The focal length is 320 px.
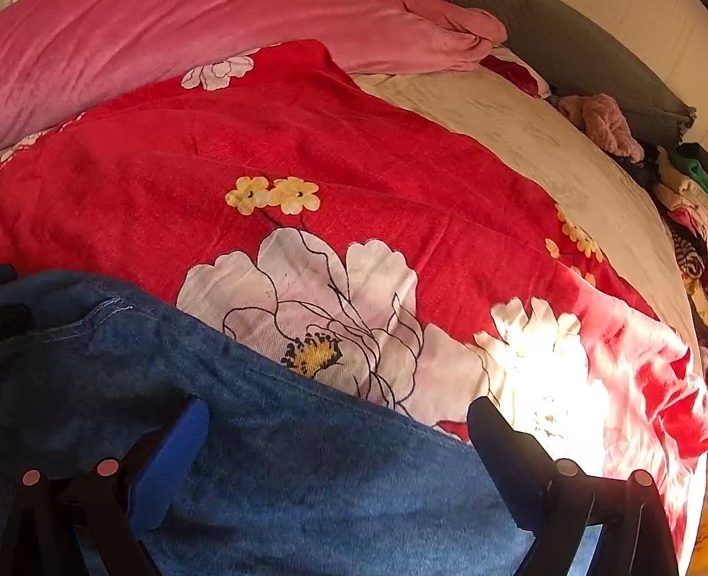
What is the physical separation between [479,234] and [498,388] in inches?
3.90

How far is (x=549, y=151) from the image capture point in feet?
1.72

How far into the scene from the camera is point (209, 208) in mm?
157

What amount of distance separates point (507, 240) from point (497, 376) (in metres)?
0.10

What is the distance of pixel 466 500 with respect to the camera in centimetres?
11.2

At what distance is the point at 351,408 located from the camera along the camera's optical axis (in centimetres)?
12.0

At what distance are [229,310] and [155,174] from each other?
0.11m

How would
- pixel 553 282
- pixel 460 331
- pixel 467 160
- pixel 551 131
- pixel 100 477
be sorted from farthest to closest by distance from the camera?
1. pixel 551 131
2. pixel 467 160
3. pixel 553 282
4. pixel 460 331
5. pixel 100 477

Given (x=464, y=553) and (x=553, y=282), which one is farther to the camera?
(x=553, y=282)

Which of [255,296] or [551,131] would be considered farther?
[551,131]

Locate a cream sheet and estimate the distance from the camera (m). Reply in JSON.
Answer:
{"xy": [523, 142], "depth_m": 0.492}

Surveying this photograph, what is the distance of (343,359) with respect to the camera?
0.14 m

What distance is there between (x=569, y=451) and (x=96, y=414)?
0.25m

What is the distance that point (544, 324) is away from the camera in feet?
0.59

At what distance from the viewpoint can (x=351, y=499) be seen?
0.327 ft

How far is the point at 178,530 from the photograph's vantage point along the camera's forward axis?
0.08 metres

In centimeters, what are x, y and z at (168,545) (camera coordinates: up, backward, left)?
(-9.1, -7.1, 6.6)

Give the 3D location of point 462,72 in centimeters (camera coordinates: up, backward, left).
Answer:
(63.3, -73.7, -32.2)

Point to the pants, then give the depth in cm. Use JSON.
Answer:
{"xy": [300, 490], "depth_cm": 9.6}
